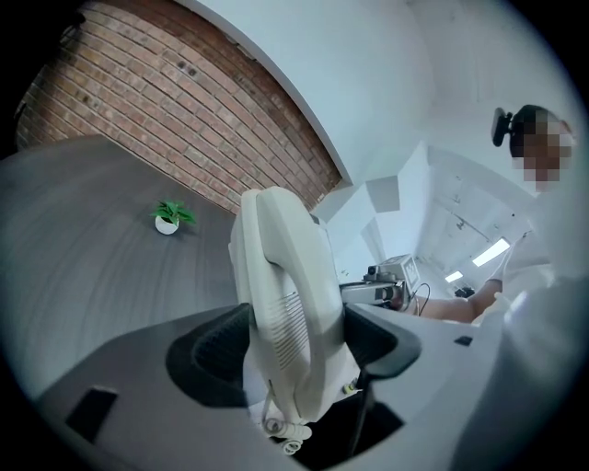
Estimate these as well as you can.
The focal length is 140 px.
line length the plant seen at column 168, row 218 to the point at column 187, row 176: 42 centimeters.
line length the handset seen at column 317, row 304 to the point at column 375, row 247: 231 centimeters.
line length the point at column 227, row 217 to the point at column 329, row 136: 68 centimeters.
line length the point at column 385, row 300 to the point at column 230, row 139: 81 centimeters.
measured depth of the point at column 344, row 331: 8 centimeters.
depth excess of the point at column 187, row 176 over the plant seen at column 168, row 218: 27 centimeters.
